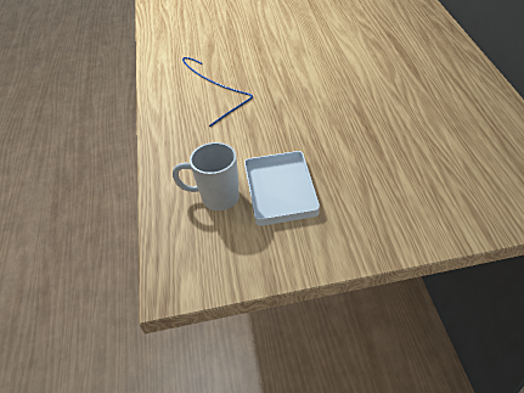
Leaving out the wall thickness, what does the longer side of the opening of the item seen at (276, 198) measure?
14.1 centimeters

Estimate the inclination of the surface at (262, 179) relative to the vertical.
90 deg

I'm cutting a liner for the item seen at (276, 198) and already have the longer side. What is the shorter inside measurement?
10.1 centimeters

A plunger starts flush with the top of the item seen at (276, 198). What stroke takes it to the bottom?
1.5 centimeters

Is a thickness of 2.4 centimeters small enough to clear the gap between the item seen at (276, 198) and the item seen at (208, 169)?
nope

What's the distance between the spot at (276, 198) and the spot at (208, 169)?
12.2 centimeters

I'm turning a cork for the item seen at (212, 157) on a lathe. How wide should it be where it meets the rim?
6.5 centimeters

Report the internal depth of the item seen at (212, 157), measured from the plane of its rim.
8.6 centimeters

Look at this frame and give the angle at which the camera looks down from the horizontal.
47 deg

